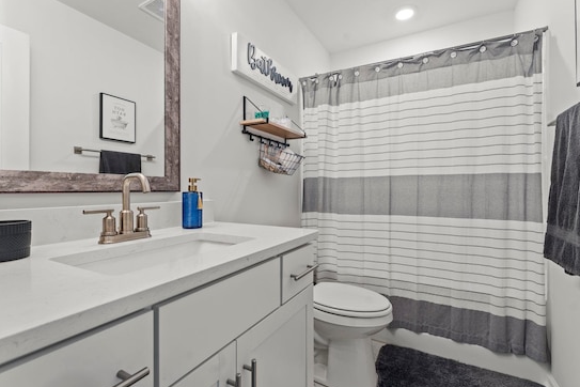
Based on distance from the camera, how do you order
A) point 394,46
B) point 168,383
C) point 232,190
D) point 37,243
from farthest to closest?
point 394,46
point 232,190
point 37,243
point 168,383

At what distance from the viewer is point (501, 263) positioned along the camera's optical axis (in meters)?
1.72

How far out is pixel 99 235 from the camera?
99 centimetres

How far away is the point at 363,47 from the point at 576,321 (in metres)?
2.45

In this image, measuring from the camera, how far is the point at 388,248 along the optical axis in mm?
2039

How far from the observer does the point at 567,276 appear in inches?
56.0

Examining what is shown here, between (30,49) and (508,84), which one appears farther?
(508,84)

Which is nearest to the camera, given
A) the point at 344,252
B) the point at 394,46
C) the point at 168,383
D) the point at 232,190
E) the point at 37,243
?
the point at 168,383

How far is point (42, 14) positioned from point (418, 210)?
6.57 feet

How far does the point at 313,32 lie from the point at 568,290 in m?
2.41

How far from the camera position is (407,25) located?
2440 mm

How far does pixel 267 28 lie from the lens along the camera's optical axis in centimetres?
198

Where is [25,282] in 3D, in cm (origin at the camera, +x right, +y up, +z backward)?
(-48, -16, -54)

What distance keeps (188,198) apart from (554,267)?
1880 mm

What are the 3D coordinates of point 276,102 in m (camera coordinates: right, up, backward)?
(-0.10, 0.63, -2.08)

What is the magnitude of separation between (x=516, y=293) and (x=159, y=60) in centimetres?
217

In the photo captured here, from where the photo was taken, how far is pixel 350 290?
5.99 feet

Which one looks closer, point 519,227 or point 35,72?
point 35,72

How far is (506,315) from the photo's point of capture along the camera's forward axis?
1726 mm

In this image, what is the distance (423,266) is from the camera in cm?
194

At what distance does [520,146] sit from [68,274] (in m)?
2.09

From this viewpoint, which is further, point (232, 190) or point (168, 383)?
point (232, 190)

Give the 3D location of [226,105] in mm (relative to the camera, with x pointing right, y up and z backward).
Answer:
(-336, 468, -1612)
